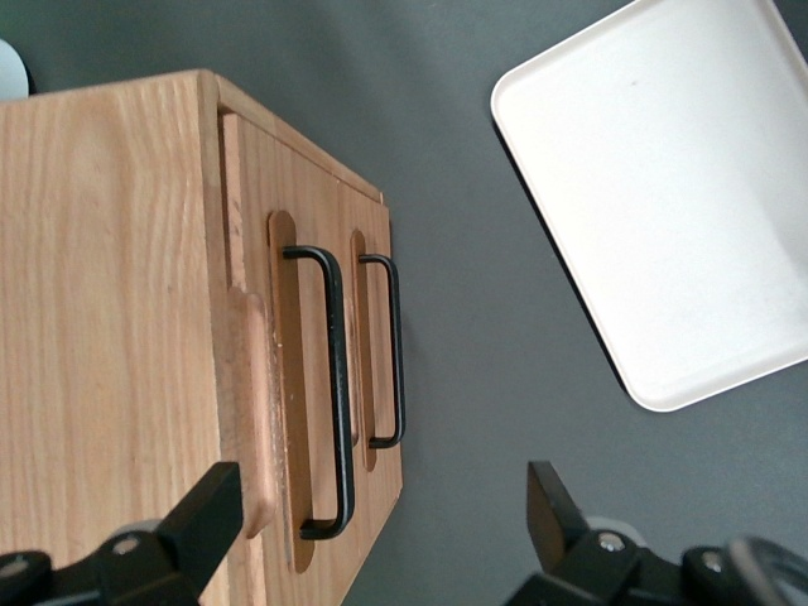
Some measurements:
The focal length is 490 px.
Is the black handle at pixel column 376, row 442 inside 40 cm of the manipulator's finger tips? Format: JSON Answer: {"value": true}
